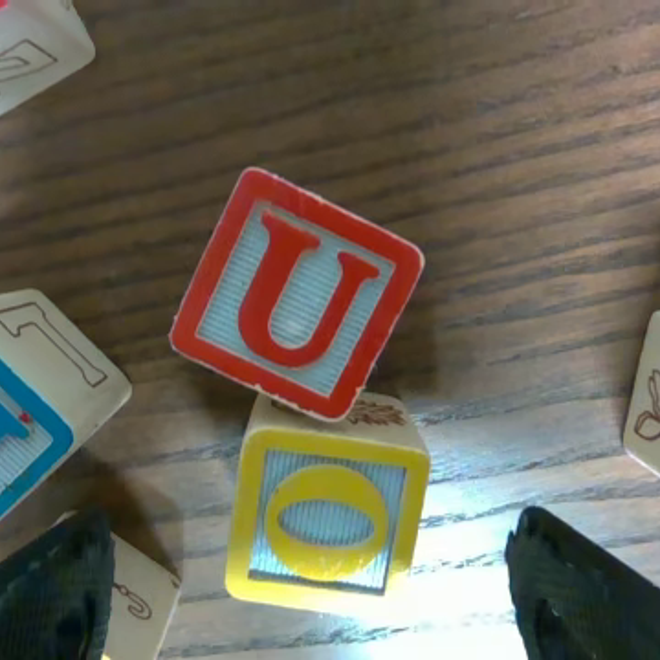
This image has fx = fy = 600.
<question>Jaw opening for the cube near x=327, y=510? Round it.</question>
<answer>3 cm</answer>
